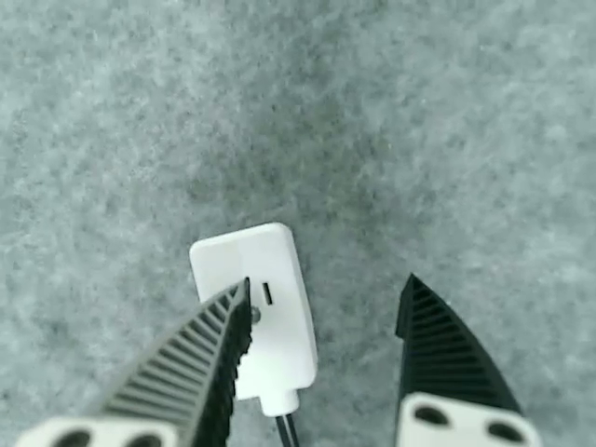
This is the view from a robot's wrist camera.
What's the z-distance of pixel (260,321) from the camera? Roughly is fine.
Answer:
0.14m
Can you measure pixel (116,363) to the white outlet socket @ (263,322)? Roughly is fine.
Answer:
0.06m
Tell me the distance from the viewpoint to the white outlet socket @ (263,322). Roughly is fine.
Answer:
0.14m
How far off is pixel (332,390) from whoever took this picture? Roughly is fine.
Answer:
0.15m
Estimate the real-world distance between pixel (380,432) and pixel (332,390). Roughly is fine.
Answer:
0.02m
